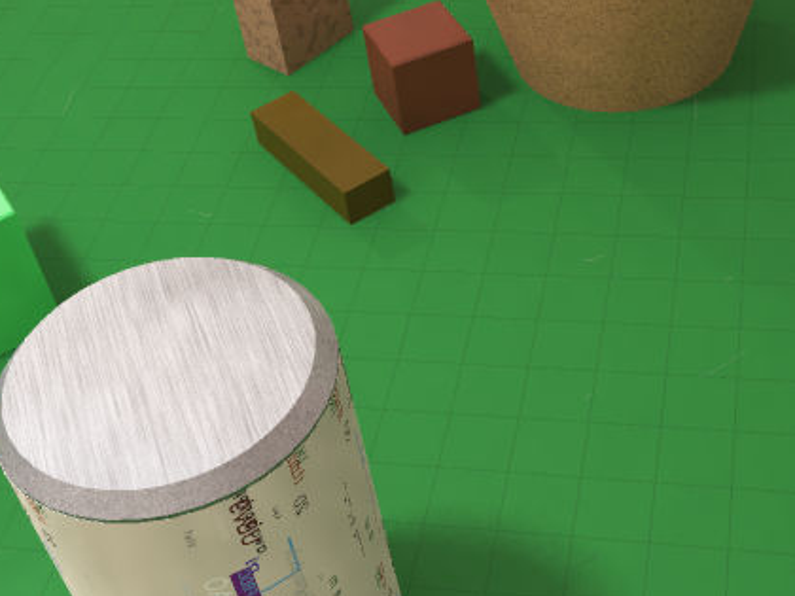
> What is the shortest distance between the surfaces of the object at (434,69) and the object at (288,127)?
0.024 m
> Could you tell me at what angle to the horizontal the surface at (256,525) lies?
90 degrees
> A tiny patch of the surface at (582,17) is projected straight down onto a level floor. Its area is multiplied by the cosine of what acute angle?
75 degrees
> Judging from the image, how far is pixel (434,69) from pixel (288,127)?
0.057 m
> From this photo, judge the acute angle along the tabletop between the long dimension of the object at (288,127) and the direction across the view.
56 degrees
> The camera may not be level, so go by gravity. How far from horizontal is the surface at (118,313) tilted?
0 degrees
